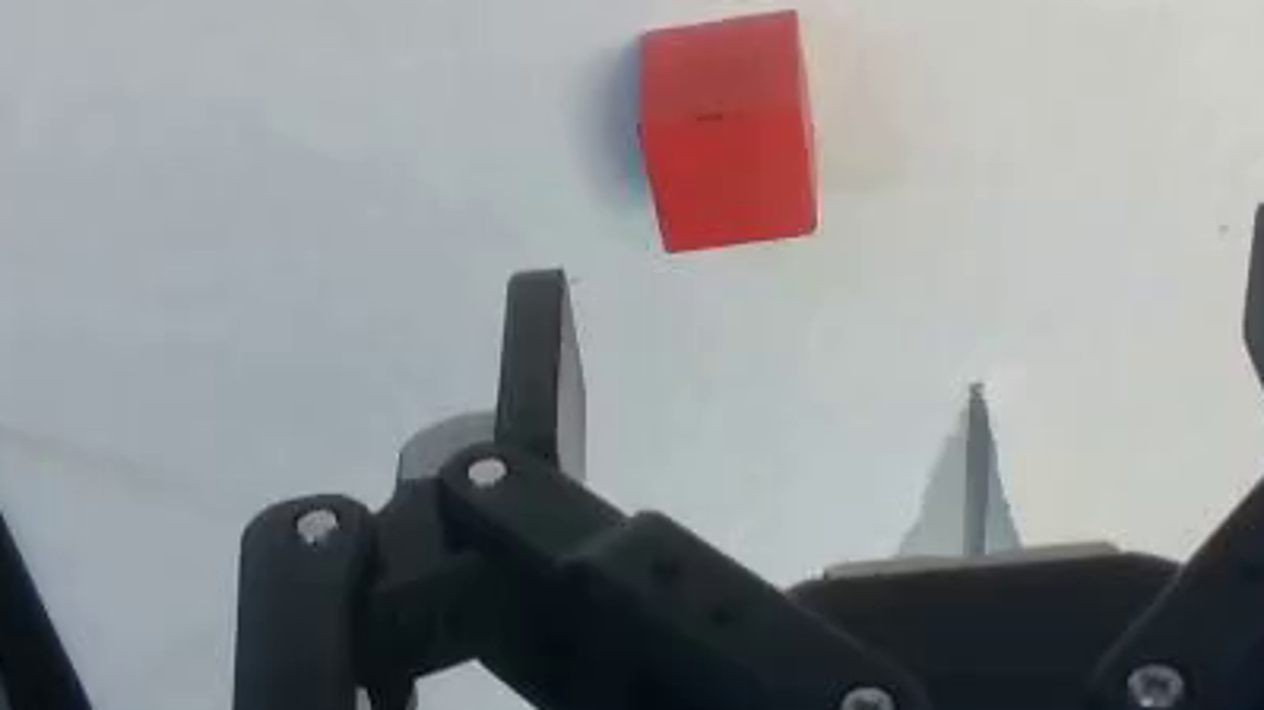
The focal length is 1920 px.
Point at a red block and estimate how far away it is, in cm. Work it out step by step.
Pixel: (723, 125)
Edges: (712, 24), (741, 241)
Size in the image = √((741 - 712)² + (241 - 24)²) = 219 px
True size ≈ 6.6 cm
Depth = focal length · true size / size in the image = 1920 · 6.6 / 219 = 57.9 cm
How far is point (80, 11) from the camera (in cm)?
60.0
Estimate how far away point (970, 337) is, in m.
0.687
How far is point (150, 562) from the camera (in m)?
0.780
